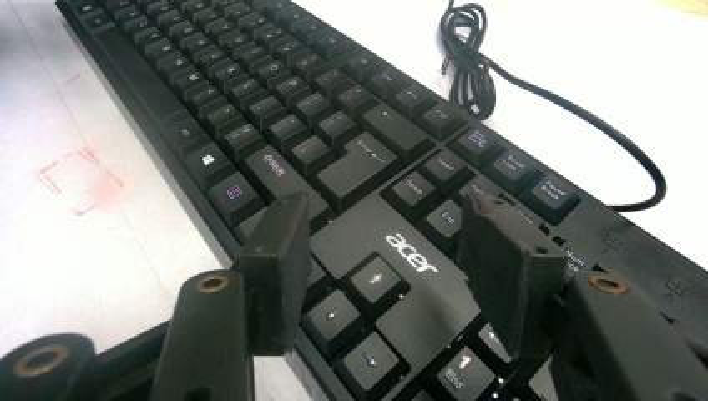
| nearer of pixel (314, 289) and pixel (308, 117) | pixel (314, 289) |
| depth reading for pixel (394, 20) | 26.7 cm |
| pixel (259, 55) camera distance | 20.7 cm |
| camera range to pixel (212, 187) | 15.3 cm |
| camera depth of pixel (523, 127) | 20.0 cm |
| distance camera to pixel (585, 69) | 23.2 cm |
